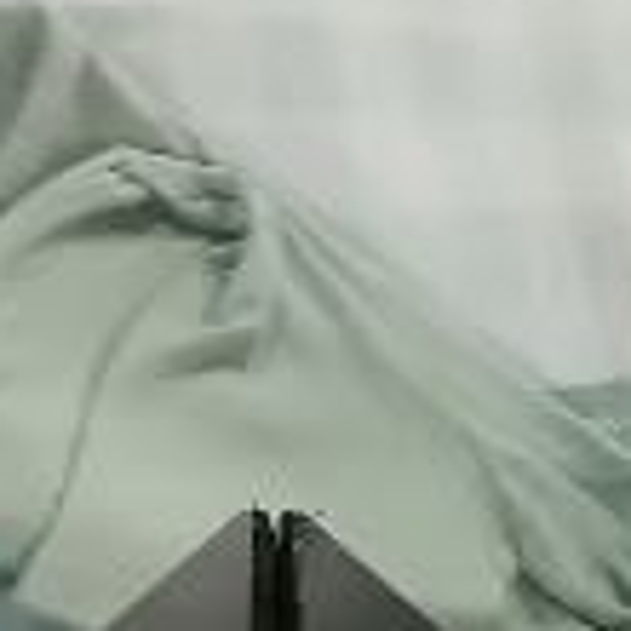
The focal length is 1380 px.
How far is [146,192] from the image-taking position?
47.5 centimetres

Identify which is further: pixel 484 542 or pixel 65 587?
pixel 484 542

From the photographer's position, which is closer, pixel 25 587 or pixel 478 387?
pixel 25 587

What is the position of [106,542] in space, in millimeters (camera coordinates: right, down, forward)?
(-67, 72, 438)

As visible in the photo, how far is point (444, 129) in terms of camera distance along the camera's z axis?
56.8cm

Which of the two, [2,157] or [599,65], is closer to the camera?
[2,157]

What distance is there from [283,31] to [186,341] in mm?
134

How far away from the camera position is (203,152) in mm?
494

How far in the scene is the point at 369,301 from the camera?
1.723ft

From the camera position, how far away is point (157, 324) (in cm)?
46.7

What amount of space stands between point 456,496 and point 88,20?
22.2cm

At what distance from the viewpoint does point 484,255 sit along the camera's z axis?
0.56 m

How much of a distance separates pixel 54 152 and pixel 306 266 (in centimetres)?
10.5

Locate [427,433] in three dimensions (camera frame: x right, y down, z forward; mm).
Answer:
(43, 45, 526)

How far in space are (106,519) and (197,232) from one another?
0.354 ft

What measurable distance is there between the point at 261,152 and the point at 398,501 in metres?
0.14

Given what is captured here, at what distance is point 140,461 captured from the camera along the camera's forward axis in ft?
1.48

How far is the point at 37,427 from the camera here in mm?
433

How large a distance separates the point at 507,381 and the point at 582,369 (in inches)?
1.73

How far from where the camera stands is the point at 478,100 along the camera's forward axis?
584 millimetres

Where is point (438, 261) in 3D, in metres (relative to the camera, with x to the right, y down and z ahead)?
(0.049, -0.022, 0.550)
